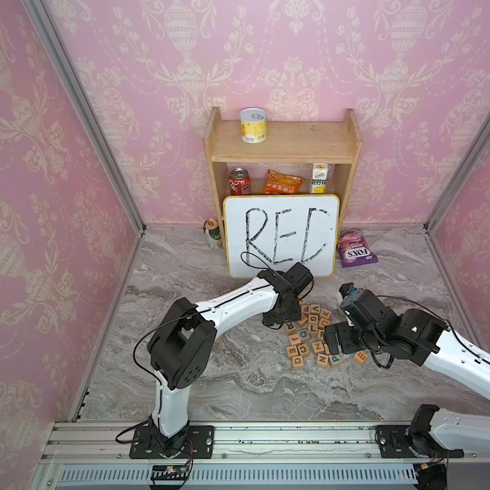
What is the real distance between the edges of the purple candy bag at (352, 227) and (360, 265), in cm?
15.4
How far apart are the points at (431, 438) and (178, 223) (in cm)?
108.5
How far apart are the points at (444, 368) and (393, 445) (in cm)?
39.2
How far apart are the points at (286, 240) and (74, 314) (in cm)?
65.2
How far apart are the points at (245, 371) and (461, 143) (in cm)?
98.5
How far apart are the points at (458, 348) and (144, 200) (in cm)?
110.5
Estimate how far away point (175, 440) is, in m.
0.65
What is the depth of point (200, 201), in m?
1.18
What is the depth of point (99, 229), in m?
1.00
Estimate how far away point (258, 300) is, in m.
0.59
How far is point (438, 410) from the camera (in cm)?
65.3
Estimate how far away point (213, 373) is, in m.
0.87
